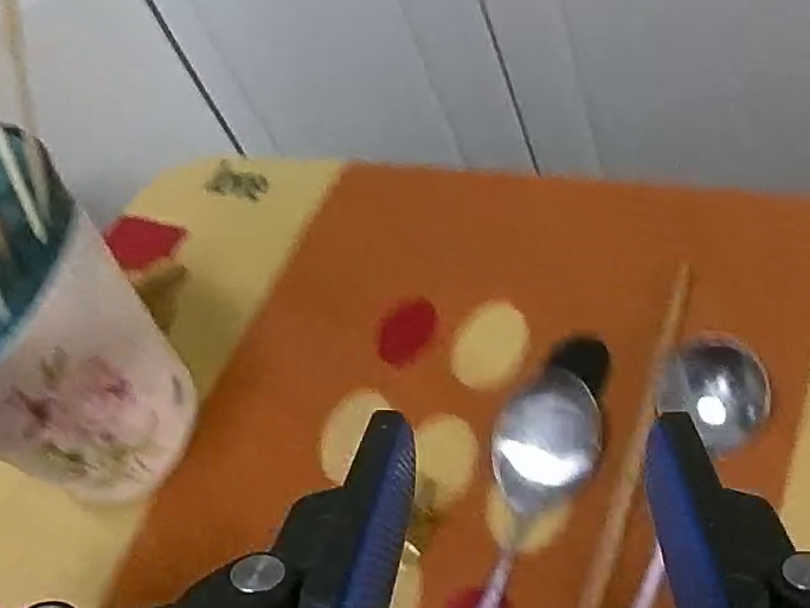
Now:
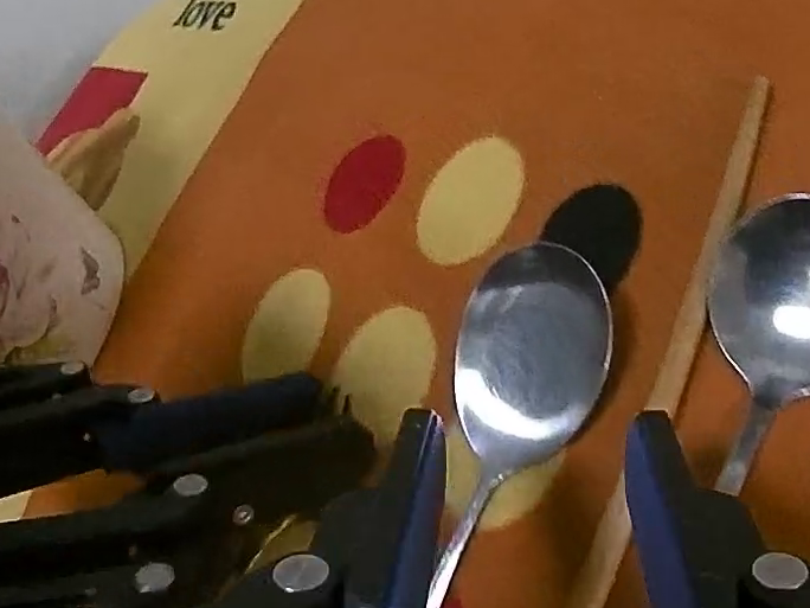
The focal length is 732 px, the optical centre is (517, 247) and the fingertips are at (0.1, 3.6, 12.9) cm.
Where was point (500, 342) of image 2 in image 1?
[528, 433]
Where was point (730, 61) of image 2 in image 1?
[664, 248]
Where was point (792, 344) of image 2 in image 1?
[710, 427]
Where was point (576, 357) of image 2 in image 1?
[577, 440]
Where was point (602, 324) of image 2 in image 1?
[593, 418]
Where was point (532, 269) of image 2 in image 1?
[543, 385]
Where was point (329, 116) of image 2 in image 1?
[370, 281]
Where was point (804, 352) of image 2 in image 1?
[716, 434]
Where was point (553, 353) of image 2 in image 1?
[562, 438]
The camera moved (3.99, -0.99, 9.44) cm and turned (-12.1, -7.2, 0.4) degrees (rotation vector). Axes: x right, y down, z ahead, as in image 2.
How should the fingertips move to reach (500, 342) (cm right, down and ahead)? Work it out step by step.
Match in image 1: (528, 433)
Lens distortion: small
With the camera's turn undone = (528, 433) rotated by (12.1, 7.2, -0.4) degrees = (620, 275)
Parallax in x = 620 - 500 = 120 px
Pixels from centre = 620 - 517 = 103 px
Depth = (focal length × move right - pixels from centre × move ahead) / parallax = (732 × 3.99 - 103 × 9.44) / 120 = (2920.68 - 972.32) / 120 = 1948.36 / 120 = 16.2 cm
Right of the camera = (x - centre x) × depth / focal length = (500 - 517) × 16.2 / 732 = -0.4 cm
Down from the camera = (y - centre y) × depth / focal length = (342 - 247) × 16.2 / 732 = 2.1 cm
Offset = (right, down, depth) - fingertips = (-0.4, 2.1, 16.2) - (0.1, 3.6, 12.9) = (-0.5, -1.5, 3.3) cm
Between the fingers? no
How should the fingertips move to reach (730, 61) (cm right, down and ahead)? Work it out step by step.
Match in image 1: (664, 248)
Lens distortion: too large to triangulate
Depth ≈ 19.7 cm
Right of the camera ≈ 6.0 cm
Down from the camera ≈ -5.3 cm
Offset = (right, down, depth) - fingertips = (6.0, -5.3, 19.7) - (0.1, 3.6, 12.9) = (5.9, -8.9, 6.8) cm
Between the fingers? no
